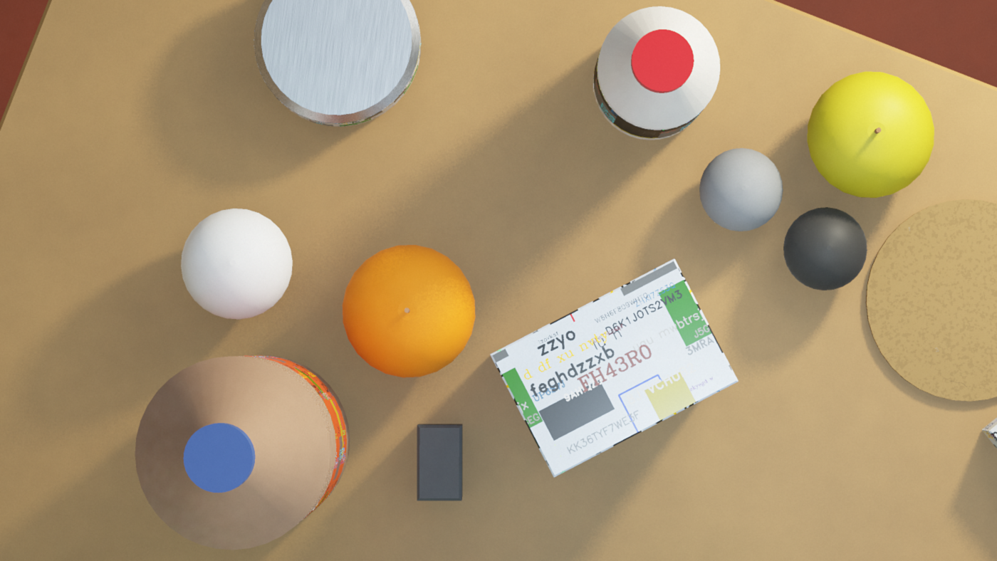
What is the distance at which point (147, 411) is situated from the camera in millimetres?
1633

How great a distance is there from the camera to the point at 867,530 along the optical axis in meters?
1.87

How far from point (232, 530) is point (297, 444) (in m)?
0.05

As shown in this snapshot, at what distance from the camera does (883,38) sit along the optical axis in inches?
108.47

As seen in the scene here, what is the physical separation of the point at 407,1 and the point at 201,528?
34.8 centimetres

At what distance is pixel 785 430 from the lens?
6.129 feet

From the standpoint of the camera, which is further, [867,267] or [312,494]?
[867,267]

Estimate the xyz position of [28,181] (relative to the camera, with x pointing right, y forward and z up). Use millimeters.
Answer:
(-244, 1871, 52)

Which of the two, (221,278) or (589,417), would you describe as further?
(221,278)

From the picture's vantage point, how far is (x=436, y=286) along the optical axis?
1.81 meters

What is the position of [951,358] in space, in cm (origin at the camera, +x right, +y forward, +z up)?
(23.5, 186.5, -4.0)

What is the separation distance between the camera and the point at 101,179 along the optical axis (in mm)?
1871

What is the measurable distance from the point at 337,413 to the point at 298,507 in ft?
0.55

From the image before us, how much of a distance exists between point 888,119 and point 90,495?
0.45 metres

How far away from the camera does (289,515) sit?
1625 millimetres

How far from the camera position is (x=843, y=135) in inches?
71.45

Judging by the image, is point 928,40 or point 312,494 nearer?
point 312,494

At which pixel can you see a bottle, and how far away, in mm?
(656, 72), 1729 mm
